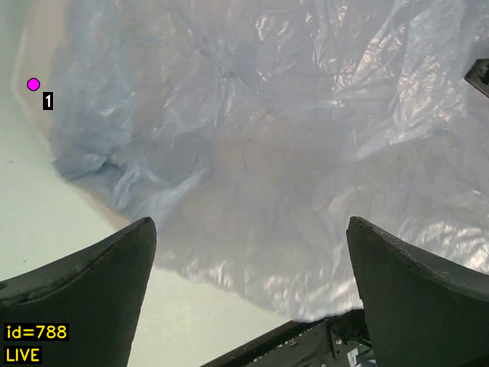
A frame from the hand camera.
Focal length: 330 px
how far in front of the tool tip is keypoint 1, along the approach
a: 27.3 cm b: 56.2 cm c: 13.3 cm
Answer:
a
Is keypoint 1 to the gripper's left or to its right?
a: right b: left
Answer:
b
